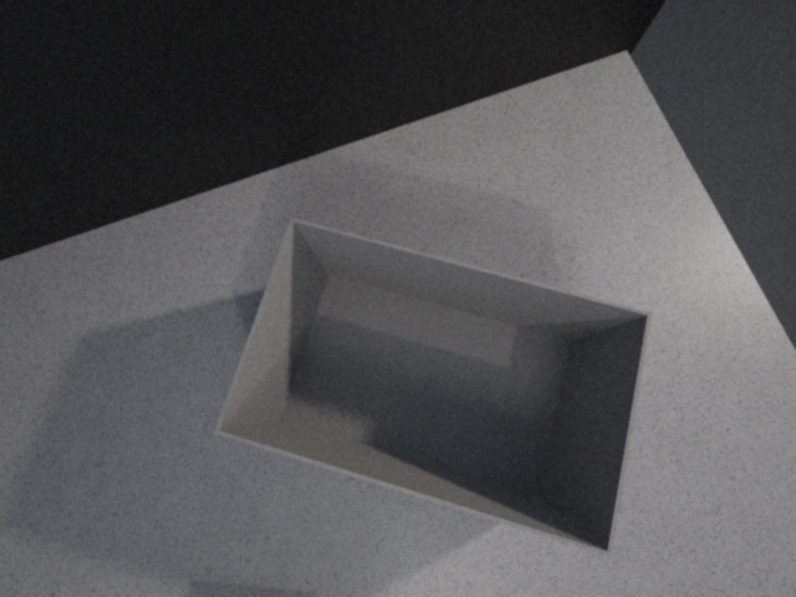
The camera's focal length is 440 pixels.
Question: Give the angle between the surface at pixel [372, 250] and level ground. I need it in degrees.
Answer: 90

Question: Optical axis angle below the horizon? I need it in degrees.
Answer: 77

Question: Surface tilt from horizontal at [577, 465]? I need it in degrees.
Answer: 90

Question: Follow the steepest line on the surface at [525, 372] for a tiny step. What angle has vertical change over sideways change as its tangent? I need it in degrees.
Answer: 0

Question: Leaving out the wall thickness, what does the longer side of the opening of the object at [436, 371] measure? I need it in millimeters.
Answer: 272

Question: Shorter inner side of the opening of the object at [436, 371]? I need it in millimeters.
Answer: 162

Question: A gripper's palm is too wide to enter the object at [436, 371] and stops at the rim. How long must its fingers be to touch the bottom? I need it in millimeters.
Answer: 153

